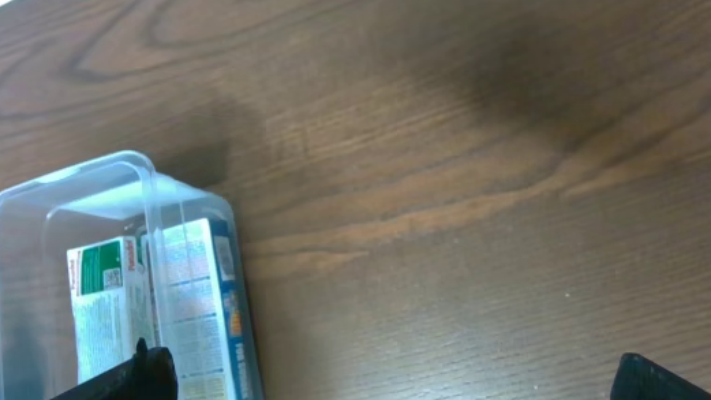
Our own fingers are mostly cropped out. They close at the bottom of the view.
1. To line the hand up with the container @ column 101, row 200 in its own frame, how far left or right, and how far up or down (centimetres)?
It's 19.4 centimeters to the left and 3.5 centimeters down in the gripper's frame.
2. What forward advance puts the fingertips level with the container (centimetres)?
About 19.8 centimeters, forward only.
